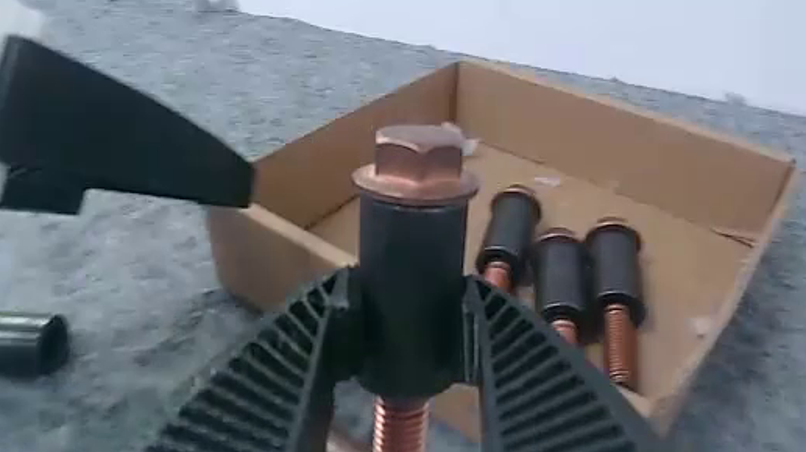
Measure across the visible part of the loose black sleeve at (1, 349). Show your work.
True size ≈ 1.7 cm
Endpoints: (1, 374), (3, 311)
Size in the image = sqrt((3 - 1)^2 + (374 - 311)^2) = 63 px
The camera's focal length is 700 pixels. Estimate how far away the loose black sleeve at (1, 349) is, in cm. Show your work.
Distance = focal length * true size / size in the image = 700 * 1.7 / 63 = 18.9 cm
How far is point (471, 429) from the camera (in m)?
0.19
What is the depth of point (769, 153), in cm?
25.7
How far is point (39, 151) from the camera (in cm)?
13.8
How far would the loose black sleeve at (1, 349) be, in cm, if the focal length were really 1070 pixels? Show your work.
Distance = focal length * true size / size in the image = 1070 * 1.7 / 63 = 28.9 cm
